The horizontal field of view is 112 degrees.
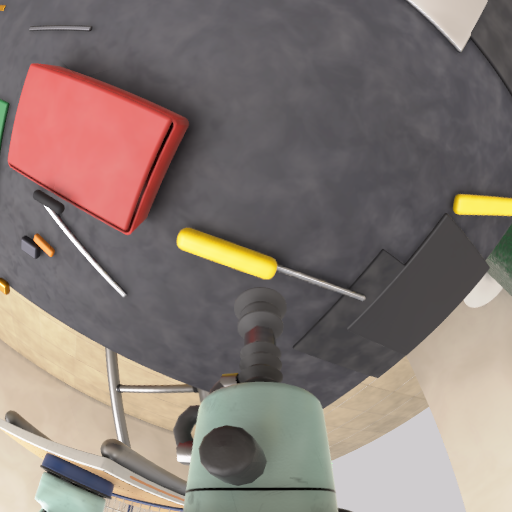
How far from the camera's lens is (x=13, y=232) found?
32.4 cm

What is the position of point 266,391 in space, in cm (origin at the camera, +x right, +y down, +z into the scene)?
(0.3, 3.5, 6.2)

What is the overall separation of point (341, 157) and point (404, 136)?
0.09 metres

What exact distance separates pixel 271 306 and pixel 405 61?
0.32 meters

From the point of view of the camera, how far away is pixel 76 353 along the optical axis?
163.3 cm

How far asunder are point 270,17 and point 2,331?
3.05 metres

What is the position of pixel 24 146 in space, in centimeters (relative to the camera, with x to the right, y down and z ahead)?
(-27.7, -13.1, 20.7)

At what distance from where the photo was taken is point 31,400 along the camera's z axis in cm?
153.8

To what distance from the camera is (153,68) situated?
0.741 ft

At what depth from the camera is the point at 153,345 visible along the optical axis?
433mm

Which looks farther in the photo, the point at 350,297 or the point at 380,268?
the point at 350,297

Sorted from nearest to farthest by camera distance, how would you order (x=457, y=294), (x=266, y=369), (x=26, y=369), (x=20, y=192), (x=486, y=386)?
1. (x=266, y=369)
2. (x=20, y=192)
3. (x=457, y=294)
4. (x=486, y=386)
5. (x=26, y=369)

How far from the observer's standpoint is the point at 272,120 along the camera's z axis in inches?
10.19

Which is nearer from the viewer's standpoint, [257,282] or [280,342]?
[257,282]

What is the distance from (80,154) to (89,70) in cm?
12.2

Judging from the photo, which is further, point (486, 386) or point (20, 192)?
point (486, 386)

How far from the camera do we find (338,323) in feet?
1.28

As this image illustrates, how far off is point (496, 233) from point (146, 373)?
2033mm

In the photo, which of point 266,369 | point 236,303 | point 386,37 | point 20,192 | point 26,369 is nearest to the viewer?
point 266,369

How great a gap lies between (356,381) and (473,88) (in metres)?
0.57

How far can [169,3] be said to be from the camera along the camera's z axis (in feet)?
0.61

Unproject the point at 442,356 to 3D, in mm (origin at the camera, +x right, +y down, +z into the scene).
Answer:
(1068, 575, 1159)

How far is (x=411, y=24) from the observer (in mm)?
185
